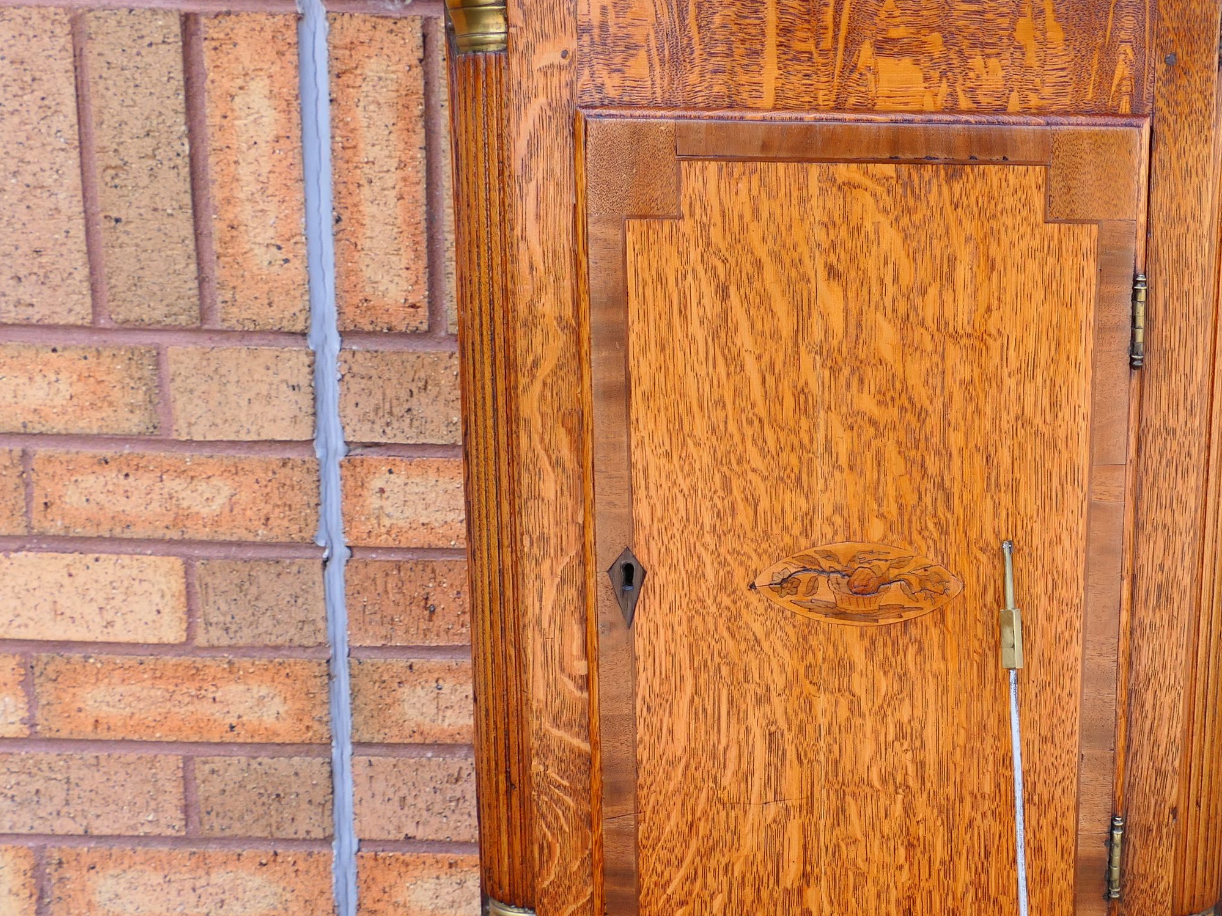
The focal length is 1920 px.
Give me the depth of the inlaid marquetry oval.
about 111.5 centimeters
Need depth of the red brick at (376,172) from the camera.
about 144.1 centimeters
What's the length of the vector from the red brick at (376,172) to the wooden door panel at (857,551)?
about 56.8 centimeters
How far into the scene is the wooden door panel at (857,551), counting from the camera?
about 111.3 centimeters
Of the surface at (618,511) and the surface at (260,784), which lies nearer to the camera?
the surface at (618,511)
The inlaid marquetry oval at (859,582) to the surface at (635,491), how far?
about 14.0 centimeters
